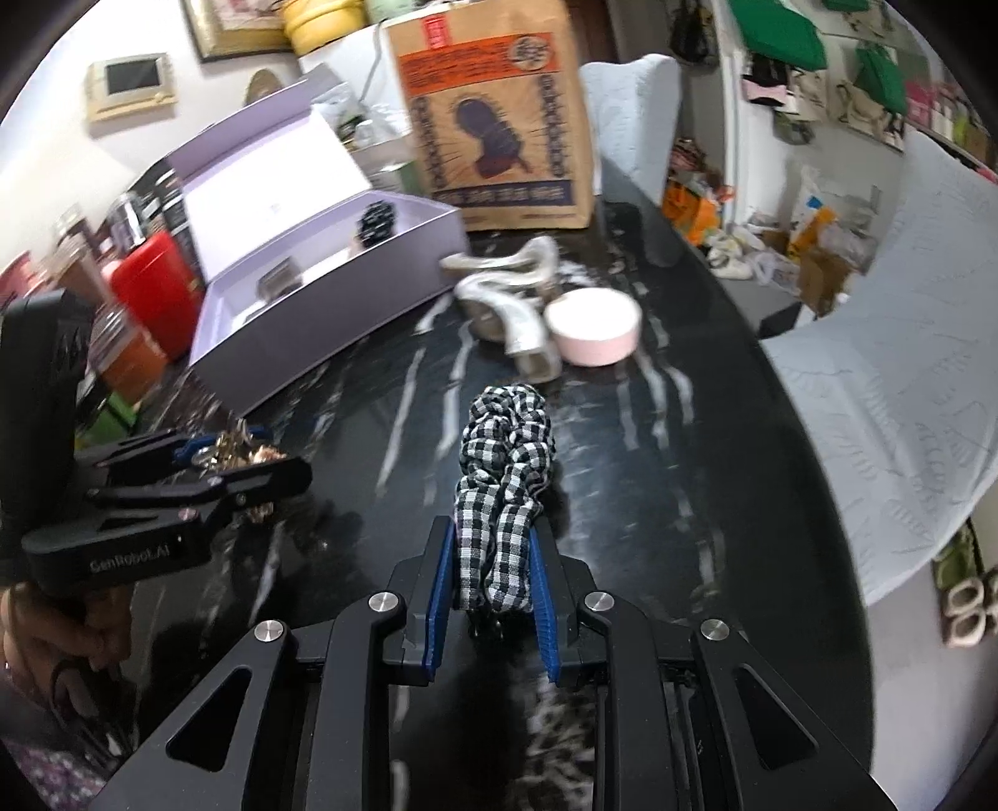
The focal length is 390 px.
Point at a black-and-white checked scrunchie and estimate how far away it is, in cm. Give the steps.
Position in the image: (507, 443)
Edge pixels: (456, 493), (538, 502)
Size in the image = sqrt((538 - 456)^2 + (502 - 493)^2) = 82 px
Physical size: about 2.6 cm
Distance = focal length * physical size / size in the image = 390 * 2.6 / 82 = 12.4 cm
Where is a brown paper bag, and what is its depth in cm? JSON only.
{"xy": [476, 156], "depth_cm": 28.4}
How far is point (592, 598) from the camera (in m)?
0.075
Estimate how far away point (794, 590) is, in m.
0.105
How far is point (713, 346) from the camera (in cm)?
19.4
